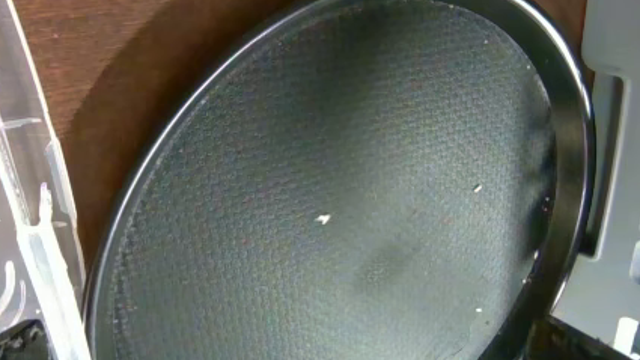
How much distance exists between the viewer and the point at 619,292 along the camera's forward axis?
0.381m

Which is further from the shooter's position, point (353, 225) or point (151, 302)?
point (353, 225)

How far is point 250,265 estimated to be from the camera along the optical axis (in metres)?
0.266

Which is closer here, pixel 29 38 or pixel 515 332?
pixel 29 38

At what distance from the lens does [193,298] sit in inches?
9.99

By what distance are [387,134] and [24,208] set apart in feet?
0.611

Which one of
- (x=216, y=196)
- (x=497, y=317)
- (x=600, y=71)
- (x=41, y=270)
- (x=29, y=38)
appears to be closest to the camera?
(x=29, y=38)

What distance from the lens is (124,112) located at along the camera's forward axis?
20.6 cm

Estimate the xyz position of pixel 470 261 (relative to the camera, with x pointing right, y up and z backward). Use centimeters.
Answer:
(10.8, -5.9, -36.2)

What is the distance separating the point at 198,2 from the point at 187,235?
0.110 m

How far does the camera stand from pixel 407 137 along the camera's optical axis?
290 mm

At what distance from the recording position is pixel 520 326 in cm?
41.4

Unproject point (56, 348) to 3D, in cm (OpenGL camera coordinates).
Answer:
(-11.8, -7.5, -21.2)

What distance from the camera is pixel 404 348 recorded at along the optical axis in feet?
1.177

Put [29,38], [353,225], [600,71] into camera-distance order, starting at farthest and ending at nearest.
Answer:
[600,71], [353,225], [29,38]

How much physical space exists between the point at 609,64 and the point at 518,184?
0.099 meters

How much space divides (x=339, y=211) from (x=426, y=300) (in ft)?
0.378

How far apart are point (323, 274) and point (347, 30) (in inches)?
5.54

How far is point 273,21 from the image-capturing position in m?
0.205

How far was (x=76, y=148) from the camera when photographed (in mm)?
201

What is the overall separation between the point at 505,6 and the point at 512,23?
1.6 cm

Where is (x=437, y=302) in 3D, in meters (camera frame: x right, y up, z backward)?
(0.084, -0.088, -0.359)

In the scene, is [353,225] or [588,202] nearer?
[353,225]
